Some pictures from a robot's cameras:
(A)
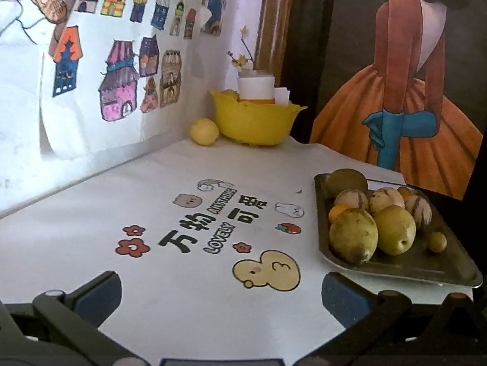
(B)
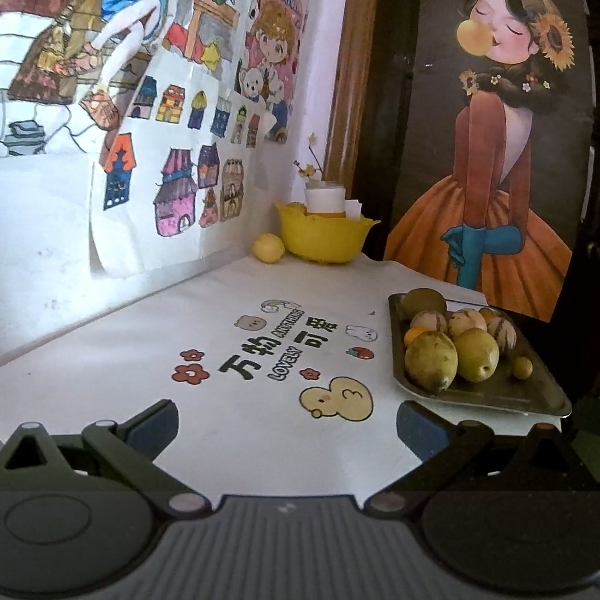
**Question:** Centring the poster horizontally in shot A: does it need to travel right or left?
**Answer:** Left

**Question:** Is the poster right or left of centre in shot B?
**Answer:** Right

